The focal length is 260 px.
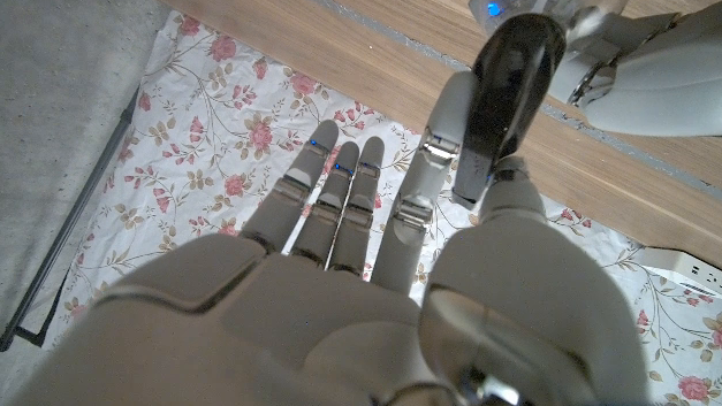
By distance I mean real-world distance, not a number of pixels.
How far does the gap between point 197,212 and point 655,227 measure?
982 millimetres

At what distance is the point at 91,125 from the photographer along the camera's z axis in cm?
61.9

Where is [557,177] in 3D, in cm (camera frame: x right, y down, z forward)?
(38.2, -4.5, 48.7)

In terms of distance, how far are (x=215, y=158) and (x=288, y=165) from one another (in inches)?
7.00

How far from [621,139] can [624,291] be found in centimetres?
49.0

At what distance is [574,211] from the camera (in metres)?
0.593

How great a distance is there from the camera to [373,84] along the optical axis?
49.9 cm

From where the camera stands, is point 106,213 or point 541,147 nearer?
point 541,147

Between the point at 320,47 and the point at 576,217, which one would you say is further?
the point at 576,217

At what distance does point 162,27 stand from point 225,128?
0.264 m

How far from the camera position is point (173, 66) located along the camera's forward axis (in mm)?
624

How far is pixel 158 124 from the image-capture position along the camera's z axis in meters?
0.621

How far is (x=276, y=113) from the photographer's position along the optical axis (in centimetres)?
62.8

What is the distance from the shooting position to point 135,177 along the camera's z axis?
626 millimetres

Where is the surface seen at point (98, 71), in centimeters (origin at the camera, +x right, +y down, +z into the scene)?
(-57.6, -26.5, 59.0)

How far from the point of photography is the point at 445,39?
312 mm

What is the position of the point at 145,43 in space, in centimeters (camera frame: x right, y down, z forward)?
(-51.5, -35.3, 64.2)

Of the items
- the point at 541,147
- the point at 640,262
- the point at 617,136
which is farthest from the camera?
the point at 640,262

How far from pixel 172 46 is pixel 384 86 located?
1.720 feet

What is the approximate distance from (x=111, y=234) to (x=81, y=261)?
4.01 inches

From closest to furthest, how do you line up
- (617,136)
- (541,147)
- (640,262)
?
(617,136)
(541,147)
(640,262)

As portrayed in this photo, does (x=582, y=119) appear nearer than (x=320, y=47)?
Yes

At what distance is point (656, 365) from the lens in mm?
584
